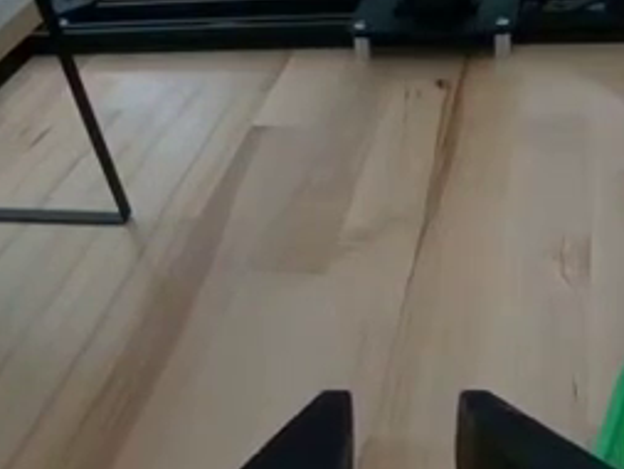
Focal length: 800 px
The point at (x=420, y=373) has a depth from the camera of 14.7 inches.
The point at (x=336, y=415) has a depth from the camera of 3.7 inches.
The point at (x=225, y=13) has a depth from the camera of 28.5 inches.
